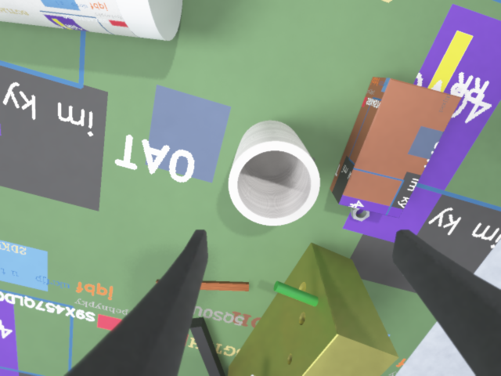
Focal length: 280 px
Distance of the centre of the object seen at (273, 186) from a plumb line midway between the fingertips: 0.6 inches
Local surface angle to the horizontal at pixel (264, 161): 0°
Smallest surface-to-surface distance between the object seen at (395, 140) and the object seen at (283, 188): 1.2 inches
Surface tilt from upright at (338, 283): 0°
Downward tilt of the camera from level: 67°
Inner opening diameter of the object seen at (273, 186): 1.6 inches
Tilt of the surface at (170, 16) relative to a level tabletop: 90°
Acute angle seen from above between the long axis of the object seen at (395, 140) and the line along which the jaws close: 76°
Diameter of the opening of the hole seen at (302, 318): 0.4 inches
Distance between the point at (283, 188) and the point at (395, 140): 3.1 inches
